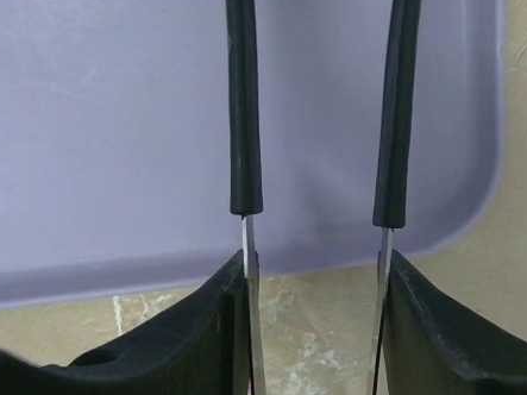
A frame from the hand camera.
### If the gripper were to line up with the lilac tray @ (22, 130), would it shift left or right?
left

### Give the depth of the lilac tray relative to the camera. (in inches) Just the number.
6.3

